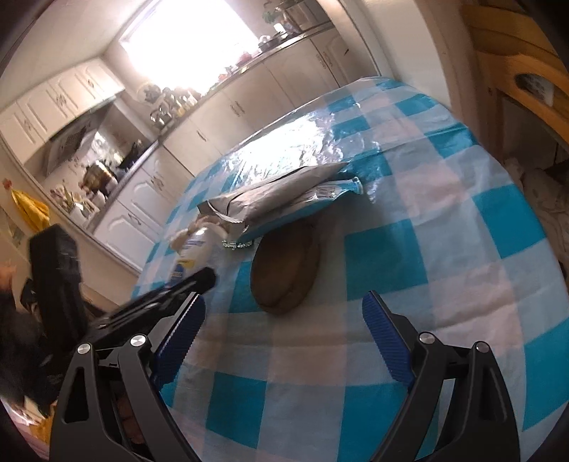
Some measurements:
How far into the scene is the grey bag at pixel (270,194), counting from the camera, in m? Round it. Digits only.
0.17
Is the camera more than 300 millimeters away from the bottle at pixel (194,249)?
no
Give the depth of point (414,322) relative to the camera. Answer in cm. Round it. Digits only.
11
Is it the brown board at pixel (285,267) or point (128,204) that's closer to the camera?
brown board at pixel (285,267)
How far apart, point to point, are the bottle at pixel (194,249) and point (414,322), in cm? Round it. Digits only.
18
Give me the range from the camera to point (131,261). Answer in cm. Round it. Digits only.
126
